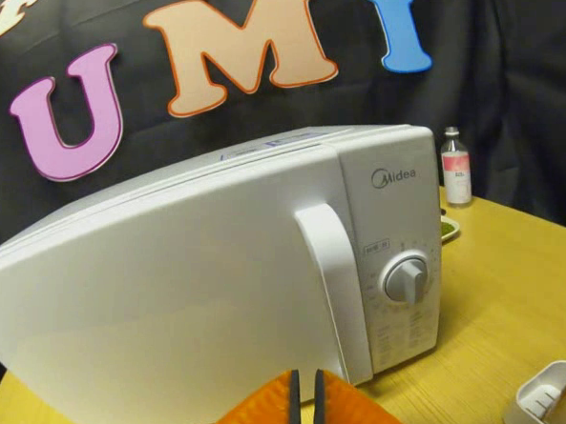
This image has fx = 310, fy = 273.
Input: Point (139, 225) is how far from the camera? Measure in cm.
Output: Depth: 15.2 cm.
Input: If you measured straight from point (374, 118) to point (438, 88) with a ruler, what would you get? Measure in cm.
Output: ~20.5 cm
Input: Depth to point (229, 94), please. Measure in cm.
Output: Close to 56.3 cm.
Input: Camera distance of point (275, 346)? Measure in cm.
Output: That's 19.1 cm.
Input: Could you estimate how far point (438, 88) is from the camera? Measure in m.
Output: Approximately 0.620 m.
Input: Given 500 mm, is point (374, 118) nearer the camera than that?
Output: no
